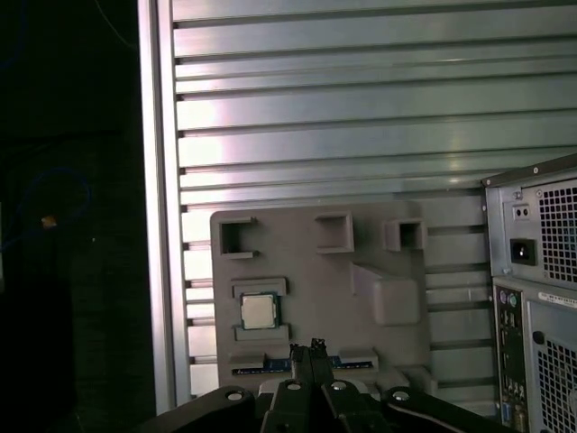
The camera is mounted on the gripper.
* **range the cpu @ x=258, y=310 to the surface at x=106, y=159:** 1.108 m
* **the surface at x=212, y=184 depth from viewpoint:** 0.379 m
* **more distant of the surface at x=106, y=159 / the surface at x=210, y=179:** the surface at x=106, y=159
* **depth to the cpu @ x=258, y=310:** 0.353 m
* **far object the surface at x=134, y=199 vs the surface at x=526, y=356:** the surface at x=134, y=199
* **range to the surface at x=530, y=294:** 0.304 m
* **d(the surface at x=311, y=215, the surface at x=530, y=294):** 0.208 m
